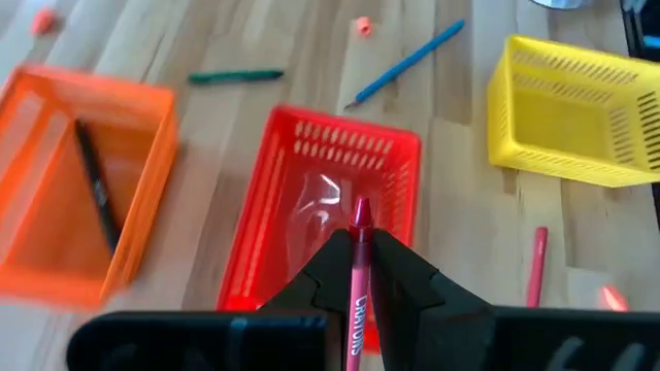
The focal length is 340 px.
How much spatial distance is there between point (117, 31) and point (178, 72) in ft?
0.251

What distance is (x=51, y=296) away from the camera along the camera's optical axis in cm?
21.2

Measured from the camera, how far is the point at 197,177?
0.278 meters

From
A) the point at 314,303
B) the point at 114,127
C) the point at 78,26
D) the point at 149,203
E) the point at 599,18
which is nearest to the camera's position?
the point at 314,303

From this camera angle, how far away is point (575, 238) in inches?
11.54

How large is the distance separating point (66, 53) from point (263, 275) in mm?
274

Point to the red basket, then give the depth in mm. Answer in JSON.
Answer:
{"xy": [322, 210], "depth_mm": 278}

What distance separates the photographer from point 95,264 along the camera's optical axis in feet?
0.805

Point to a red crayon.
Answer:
(359, 270)

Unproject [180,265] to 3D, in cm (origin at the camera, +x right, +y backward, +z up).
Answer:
(-11.6, -25.5, -5.9)

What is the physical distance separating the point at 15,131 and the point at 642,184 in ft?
1.732

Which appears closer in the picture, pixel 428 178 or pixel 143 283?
pixel 143 283

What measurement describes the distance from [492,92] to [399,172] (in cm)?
14.1

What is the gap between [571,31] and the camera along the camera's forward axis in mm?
371

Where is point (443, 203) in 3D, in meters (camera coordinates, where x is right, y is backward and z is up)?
(0.098, -0.292, -0.013)

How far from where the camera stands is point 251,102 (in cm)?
30.5

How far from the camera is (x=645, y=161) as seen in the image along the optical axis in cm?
29.0

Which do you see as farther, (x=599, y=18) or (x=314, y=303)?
(x=599, y=18)

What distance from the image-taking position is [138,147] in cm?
27.6
